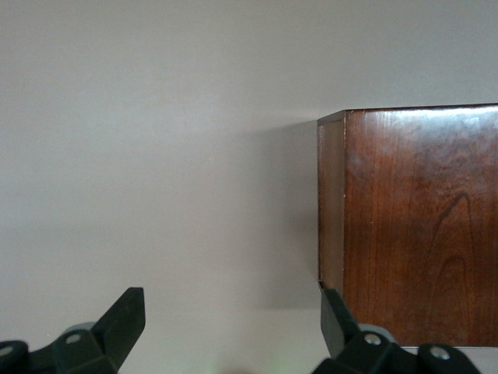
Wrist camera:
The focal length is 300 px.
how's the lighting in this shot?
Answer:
Fairly dim, with soft shadows
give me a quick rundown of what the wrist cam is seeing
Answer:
A glossy reddish-brown wooden box or cabinet is on the right, in front of a plain pale wall or surface. Two black gripper fingers poke in at the bottom, and the rest of the view is mostly empty.
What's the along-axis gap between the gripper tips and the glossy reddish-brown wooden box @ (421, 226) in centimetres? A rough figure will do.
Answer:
About 24 cm along the axis.
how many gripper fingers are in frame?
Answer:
Two
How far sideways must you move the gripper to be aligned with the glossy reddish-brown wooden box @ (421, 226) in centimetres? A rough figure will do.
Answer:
Just about 24 cm to the right.
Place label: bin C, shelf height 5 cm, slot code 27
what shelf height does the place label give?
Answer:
The label gives a shelf height of 5 cm.
